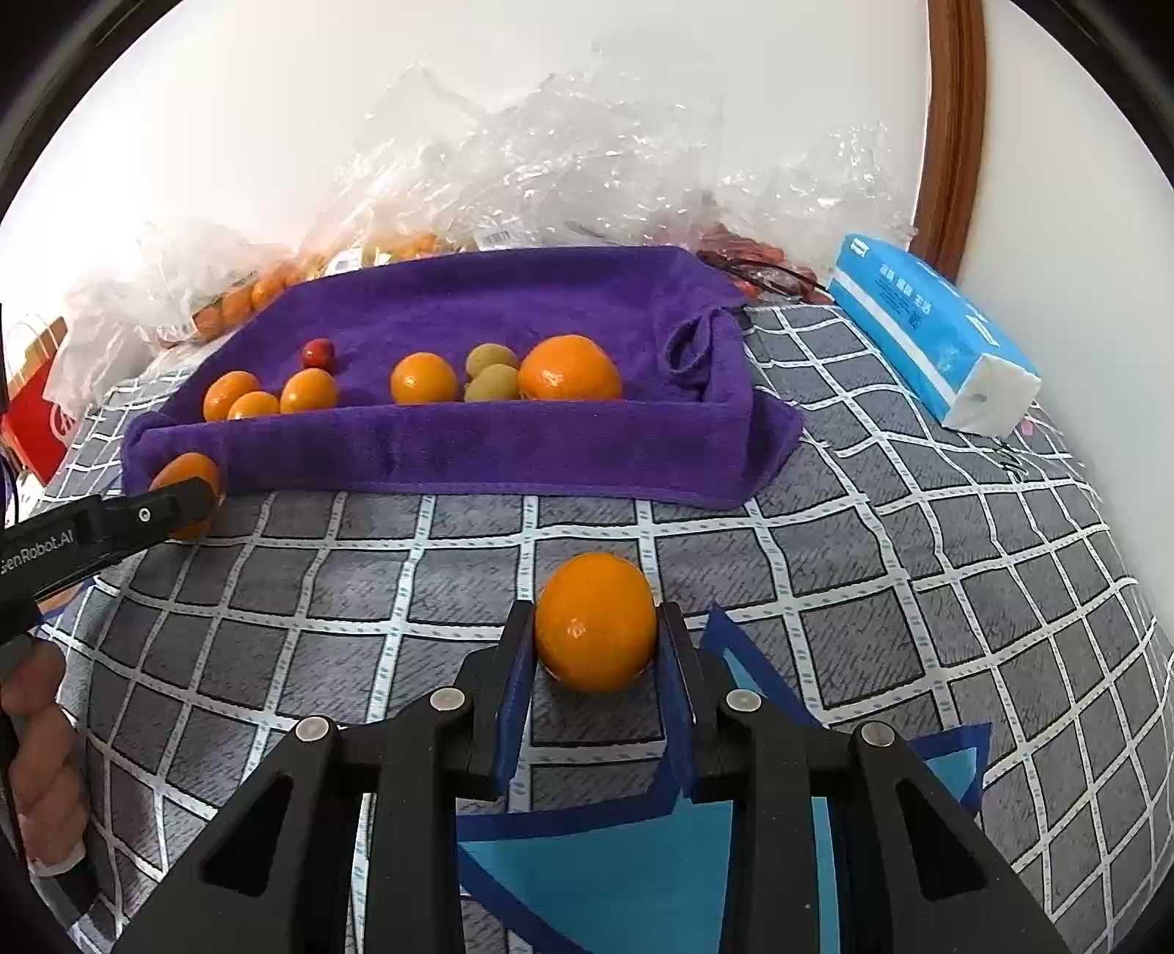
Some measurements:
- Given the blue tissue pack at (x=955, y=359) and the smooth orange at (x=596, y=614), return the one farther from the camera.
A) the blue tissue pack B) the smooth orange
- A
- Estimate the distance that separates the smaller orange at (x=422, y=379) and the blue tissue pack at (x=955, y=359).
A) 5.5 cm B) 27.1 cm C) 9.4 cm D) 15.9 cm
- B
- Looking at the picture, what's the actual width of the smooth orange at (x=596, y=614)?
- 2.9 cm
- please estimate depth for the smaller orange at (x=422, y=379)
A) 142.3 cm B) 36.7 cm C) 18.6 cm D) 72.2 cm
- C
